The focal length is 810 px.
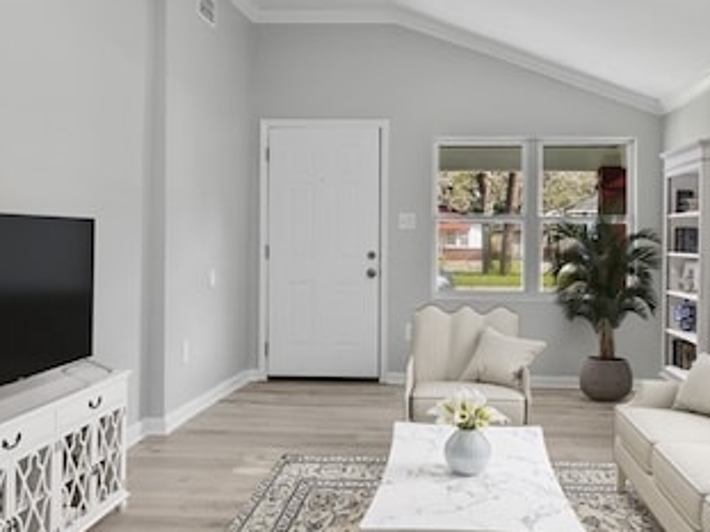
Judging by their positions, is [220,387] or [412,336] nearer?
[412,336]

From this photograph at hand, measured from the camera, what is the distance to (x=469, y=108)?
651cm

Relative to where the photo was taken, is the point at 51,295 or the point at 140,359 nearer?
the point at 51,295

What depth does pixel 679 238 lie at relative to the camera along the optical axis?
5206 mm

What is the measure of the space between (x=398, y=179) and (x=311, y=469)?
294cm

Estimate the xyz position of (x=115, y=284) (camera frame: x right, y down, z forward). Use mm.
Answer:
(-1284, 88, 4493)

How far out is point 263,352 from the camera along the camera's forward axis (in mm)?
6778

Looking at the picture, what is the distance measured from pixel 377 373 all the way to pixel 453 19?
9.49 feet

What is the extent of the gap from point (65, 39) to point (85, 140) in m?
0.51

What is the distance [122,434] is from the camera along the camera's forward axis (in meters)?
3.64

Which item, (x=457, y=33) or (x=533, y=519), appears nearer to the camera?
(x=533, y=519)

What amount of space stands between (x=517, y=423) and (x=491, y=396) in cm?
19

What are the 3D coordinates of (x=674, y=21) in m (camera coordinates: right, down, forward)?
(1.79, -1.36, 4.30)

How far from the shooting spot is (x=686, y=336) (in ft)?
16.5

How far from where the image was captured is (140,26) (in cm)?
469

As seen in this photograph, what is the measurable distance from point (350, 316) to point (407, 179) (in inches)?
47.8

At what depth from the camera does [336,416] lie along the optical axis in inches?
218

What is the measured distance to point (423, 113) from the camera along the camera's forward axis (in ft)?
21.5

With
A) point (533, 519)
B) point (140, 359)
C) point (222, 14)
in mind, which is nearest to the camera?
point (533, 519)

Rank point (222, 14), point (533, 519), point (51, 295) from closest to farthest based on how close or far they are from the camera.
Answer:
point (533, 519)
point (51, 295)
point (222, 14)

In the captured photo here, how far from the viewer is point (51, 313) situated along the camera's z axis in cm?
335

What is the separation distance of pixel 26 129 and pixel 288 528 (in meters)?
2.04

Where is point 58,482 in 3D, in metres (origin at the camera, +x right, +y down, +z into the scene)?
(-1.07, 0.78, 3.10)
